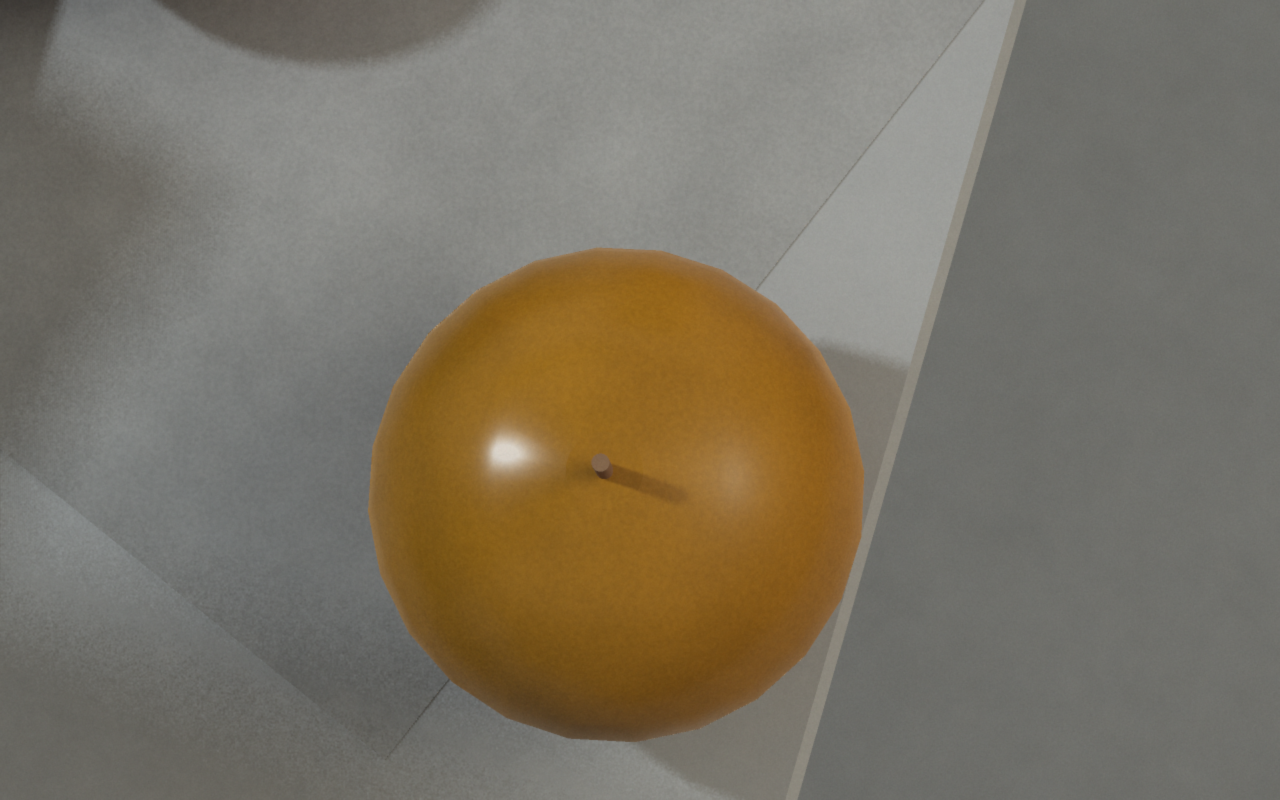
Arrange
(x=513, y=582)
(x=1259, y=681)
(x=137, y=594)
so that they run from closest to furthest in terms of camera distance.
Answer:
(x=513, y=582), (x=137, y=594), (x=1259, y=681)

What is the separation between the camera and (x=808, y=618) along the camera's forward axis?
37.5 centimetres

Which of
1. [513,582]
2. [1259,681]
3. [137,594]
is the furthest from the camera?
[1259,681]

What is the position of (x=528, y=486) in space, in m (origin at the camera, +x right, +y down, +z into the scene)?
(-0.016, 0.012, 0.359)

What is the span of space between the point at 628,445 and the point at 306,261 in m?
0.101

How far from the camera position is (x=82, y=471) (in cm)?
43.3

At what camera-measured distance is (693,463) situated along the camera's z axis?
0.359 metres

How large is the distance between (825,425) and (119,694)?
13.6 cm

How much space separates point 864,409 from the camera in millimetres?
429

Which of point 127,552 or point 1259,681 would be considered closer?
point 127,552

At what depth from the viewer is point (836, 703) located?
134.1 centimetres

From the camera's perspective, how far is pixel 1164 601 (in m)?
1.341

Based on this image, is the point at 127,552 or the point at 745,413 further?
the point at 127,552

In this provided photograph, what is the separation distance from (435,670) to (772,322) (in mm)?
92

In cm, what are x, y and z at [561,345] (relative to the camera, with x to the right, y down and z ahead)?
(-1.1, -0.8, 36.5)

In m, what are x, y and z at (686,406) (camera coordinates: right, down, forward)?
(0.007, 0.001, 0.361)

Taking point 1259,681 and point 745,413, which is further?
point 1259,681

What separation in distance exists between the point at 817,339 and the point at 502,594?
0.307 feet

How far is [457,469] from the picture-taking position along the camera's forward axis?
36.4 centimetres

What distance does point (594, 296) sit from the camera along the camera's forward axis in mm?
370

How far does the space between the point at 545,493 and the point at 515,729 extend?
0.257ft

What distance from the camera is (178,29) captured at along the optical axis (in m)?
0.443

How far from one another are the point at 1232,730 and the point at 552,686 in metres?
1.025
